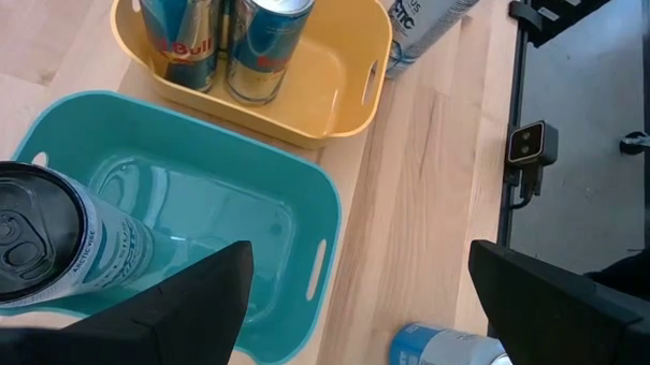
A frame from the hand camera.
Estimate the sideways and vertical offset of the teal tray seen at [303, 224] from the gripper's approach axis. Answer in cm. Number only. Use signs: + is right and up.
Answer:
-3.3, -7.5
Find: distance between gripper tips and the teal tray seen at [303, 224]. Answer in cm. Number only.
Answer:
20.5
